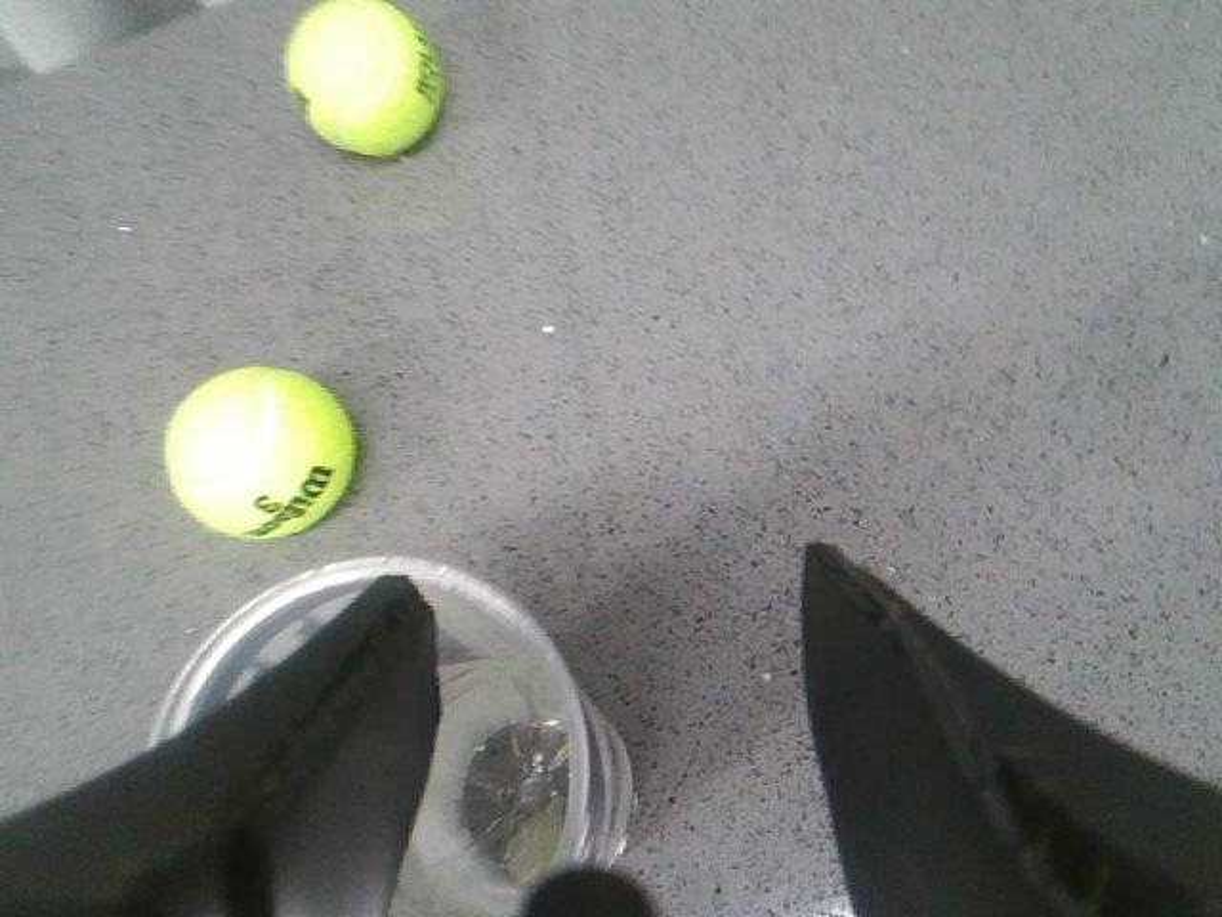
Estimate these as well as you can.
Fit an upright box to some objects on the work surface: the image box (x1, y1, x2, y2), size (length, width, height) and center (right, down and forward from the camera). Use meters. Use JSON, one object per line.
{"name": "yellow tennis ball", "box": [164, 367, 355, 539], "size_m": [0.065, 0.055, 0.066], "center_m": [-0.131, 0.003, 0.371]}

